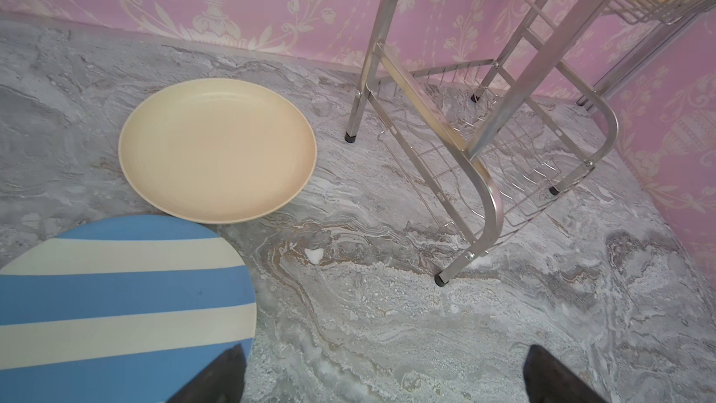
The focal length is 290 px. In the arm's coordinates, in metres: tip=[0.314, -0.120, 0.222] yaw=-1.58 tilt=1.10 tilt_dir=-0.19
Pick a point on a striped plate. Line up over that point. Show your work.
Striped plate: pixel (111, 312)
Going straight down, the gripper lands at: (304, 393)
Error right in the image ≈ -0.166 m
Error up in the image ≈ 0.052 m
Image right, in the arm's axes = (cos(yaw), sin(yaw)) = (cos(-1.58), sin(-1.58)) = (-0.009, -1.000)
Image up, in the arm's axes = (-sin(yaw), cos(yaw)) = (1.000, -0.009)
Move = error right × image right + error up × image up = -0.166 × (-0.009, -1.000) + 0.052 × (1.000, -0.009) = (0.053, 0.166) m
Target = tip + move = (0.314, -0.120) + (0.053, 0.166) = (0.367, 0.046) m
Distance to move = √(0.053² + 0.166²) = 0.174 m
Lined up before the move (within 0.02 m)? 0.174 ≥ 0.02, so no
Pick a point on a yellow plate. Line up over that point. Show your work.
Yellow plate: pixel (217, 143)
Going straight down, the gripper lands at: (304, 393)
Error right in the image ≈ -0.139 m
Error up in the image ≈ 0.242 m
Image right, in the arm's axes = (cos(yaw), sin(yaw)) = (cos(-1.58), sin(-1.58)) = (-0.009, -1.000)
Image up, in the arm's axes = (-sin(yaw), cos(yaw)) = (1.000, -0.009)
Move = error right × image right + error up × image up = -0.139 × (-0.009, -1.000) + 0.242 × (1.000, -0.009) = (0.243, 0.137) m
Target = tip + move = (0.314, -0.120) + (0.243, 0.137) = (0.557, 0.017) m
Distance to move = √(0.243² + 0.137²) = 0.279 m
Lined up before the move (within 0.02 m)? 0.279 ≥ 0.02, so no
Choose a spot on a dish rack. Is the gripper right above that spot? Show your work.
Dish rack: pixel (468, 144)
Going straight down, the gripper lands at: (304, 393)
Error right in the image ≈ 0.100 m
Error up in the image ≈ 0.169 m
Image right, in the arm's axes = (cos(yaw), sin(yaw)) = (cos(-1.58), sin(-1.58)) = (-0.009, -1.000)
Image up, in the arm's axes = (-sin(yaw), cos(yaw)) = (1.000, -0.009)
Move = error right × image right + error up × image up = 0.100 × (-0.009, -1.000) + 0.169 × (1.000, -0.009) = (0.168, -0.102) m
Target = tip + move = (0.314, -0.120) + (0.168, -0.102) = (0.482, -0.222) m
Distance to move = √(0.168² + (-0.102)²) = 0.197 m
Lined up (within 0.02 m)? 0.197 ≥ 0.02, so no
